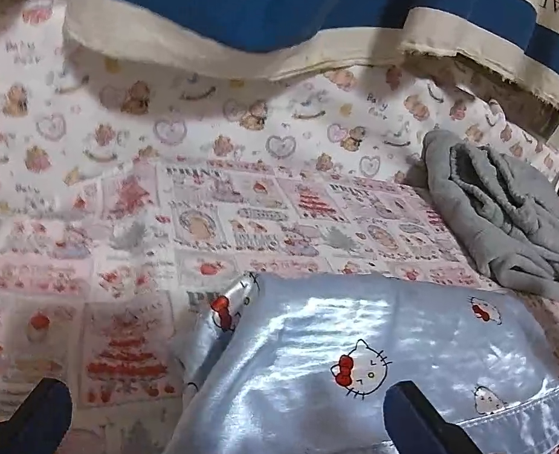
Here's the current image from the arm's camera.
Need depth of the spot at column 323, row 236 from the camera. Roughly is fine.

~12 inches

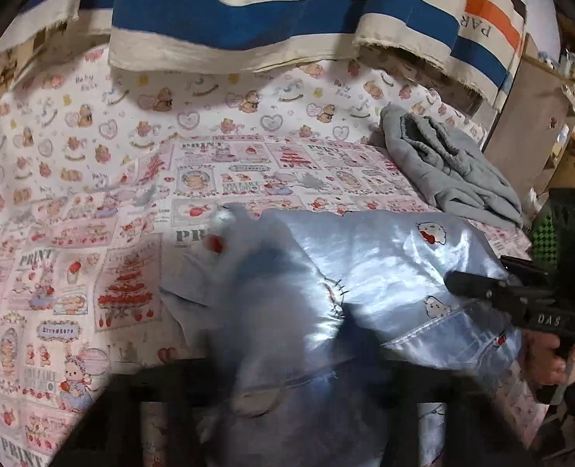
Need depth of the spot at column 230, row 51 from the camera. Roughly is fine.

~7 inches

